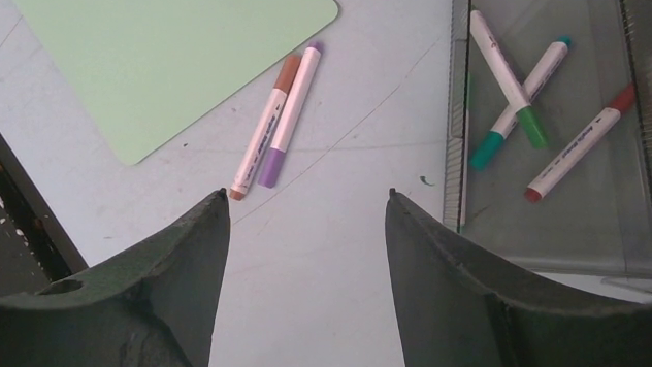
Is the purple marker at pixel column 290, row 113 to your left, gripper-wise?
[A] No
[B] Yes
[B]
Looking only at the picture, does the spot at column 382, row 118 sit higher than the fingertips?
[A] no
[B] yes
[B]
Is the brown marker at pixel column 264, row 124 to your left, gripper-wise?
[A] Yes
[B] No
[A]
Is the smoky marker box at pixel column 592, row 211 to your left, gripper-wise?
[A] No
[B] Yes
[A]
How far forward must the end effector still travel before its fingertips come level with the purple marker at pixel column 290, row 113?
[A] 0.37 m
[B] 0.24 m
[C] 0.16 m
[C]
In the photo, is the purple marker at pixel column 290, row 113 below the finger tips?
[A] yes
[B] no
[B]
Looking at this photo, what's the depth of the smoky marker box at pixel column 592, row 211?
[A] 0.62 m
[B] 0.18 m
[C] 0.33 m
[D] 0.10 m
[C]
